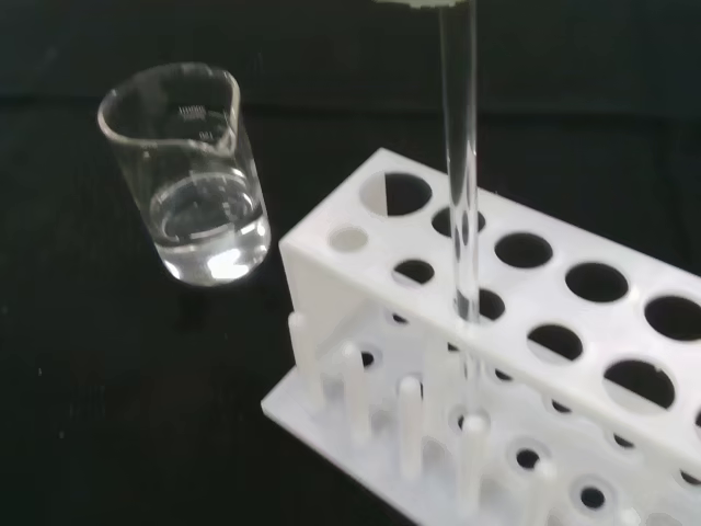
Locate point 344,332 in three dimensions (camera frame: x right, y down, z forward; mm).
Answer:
(-5, 34, 331)

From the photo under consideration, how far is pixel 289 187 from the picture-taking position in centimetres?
42.4

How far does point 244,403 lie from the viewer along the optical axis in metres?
0.32

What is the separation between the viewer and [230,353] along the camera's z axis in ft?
1.12

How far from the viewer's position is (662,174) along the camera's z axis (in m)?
0.41

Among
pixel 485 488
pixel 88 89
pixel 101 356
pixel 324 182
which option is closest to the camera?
pixel 485 488

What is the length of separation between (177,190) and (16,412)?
13.3cm

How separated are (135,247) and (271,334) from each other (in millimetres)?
111

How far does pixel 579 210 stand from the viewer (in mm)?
390

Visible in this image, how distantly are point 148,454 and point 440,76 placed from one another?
333mm

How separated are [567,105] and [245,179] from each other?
0.24 meters

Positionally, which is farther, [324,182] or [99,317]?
[324,182]

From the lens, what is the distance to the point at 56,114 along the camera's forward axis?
0.50 m

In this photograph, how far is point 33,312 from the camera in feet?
1.22

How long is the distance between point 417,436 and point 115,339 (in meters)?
0.18

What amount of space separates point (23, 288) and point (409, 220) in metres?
0.24

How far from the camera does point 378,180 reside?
29.4 centimetres

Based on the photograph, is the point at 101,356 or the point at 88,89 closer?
the point at 101,356

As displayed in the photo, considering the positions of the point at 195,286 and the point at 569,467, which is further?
the point at 195,286

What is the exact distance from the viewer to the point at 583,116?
17.65 inches

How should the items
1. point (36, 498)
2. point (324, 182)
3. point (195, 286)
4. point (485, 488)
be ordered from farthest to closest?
1. point (324, 182)
2. point (195, 286)
3. point (36, 498)
4. point (485, 488)

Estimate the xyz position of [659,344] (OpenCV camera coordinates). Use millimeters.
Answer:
(100, 26, 220)

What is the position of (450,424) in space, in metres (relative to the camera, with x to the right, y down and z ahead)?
(0.042, 0.070, 0.294)
